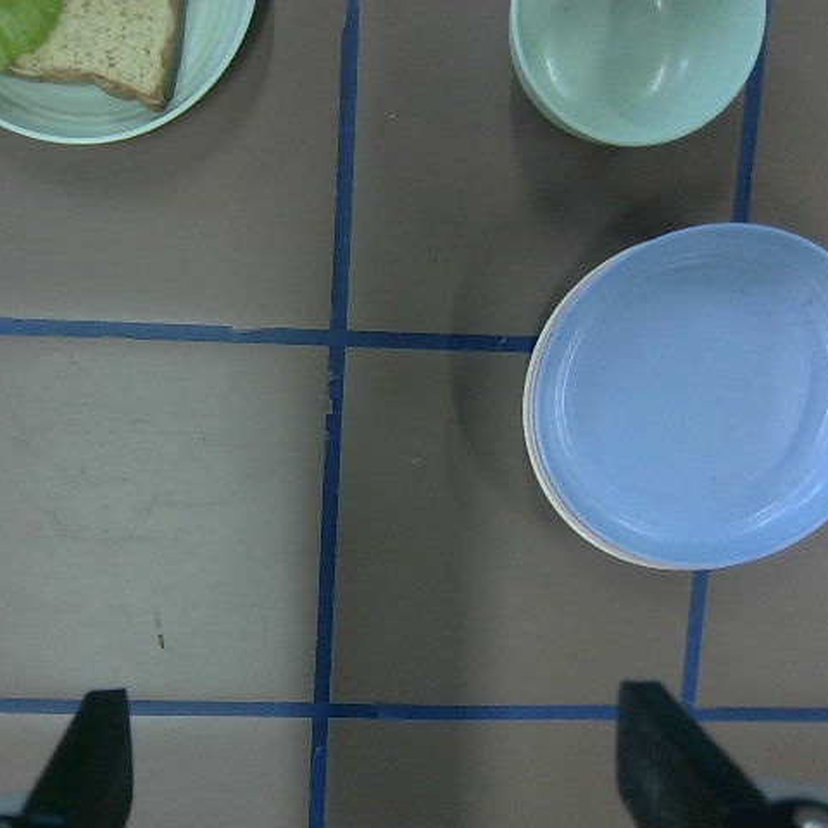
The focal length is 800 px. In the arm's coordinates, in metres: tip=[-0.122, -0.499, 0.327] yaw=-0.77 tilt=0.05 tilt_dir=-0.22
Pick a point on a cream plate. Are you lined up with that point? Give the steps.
Cream plate: at (62, 112)
Where the gripper would land: (305, 464)
Offset right in the picture ≈ -0.135 m
Offset up in the picture ≈ 0.207 m
Picture right, in the arm's axes = (cos(yaw), sin(yaw)) = (cos(-0.77), sin(-0.77)) = (0.718, -0.696)
Picture up, in the arm's axes = (-sin(yaw), cos(yaw)) = (0.696, 0.718)
Move = offset right × picture right + offset up × picture up = -0.135 × (0.718, -0.696) + 0.207 × (0.696, 0.718) = (0.047, 0.243) m
New position = tip + move = (-0.122, -0.499) + (0.047, 0.243) = (-0.075, -0.256) m
Length of the move = √(0.047² + 0.243²) = 0.248 m
Lined up (within 0.02 m)? 0.248 ≥ 0.02, so no
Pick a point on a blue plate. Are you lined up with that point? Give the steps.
Blue plate: at (690, 387)
Where the gripper would land: (305, 464)
Offset right in the picture ≈ 0.238 m
Offset up in the picture ≈ 0.044 m
Picture right, in the arm's axes = (cos(yaw), sin(yaw)) = (cos(-0.77), sin(-0.77)) = (0.718, -0.696)
Picture up, in the arm's axes = (-sin(yaw), cos(yaw)) = (0.696, 0.718)
Move = offset right × picture right + offset up × picture up = 0.238 × (0.718, -0.696) + 0.044 × (0.696, 0.718) = (0.202, -0.134) m
New position = tip + move = (-0.122, -0.499) + (0.202, -0.134) = (0.080, -0.633) m
Length of the move = √(0.202² + (-0.134)²) = 0.242 m
Lined up (within 0.02 m)? 0.242 ≥ 0.02, so no
